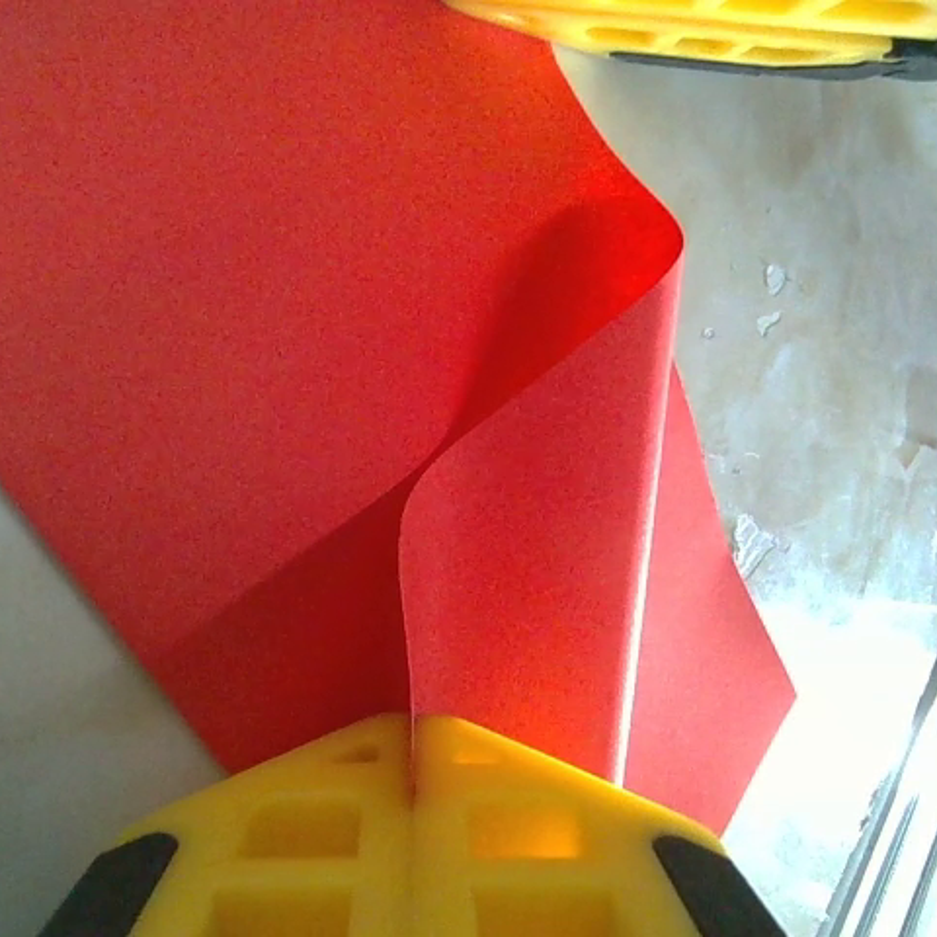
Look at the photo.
Find how much the red paper at (278, 291) is above or below the end effector axis, per the wrist camera. (Unit: millimeters) Use signs: + is up.
53

How far must the jaws travel forward to reach the level of the red paper at (278, 291) in millimeters?
15

Can you confirm the red paper at (278, 291) lies to the right of the end effector?
nope

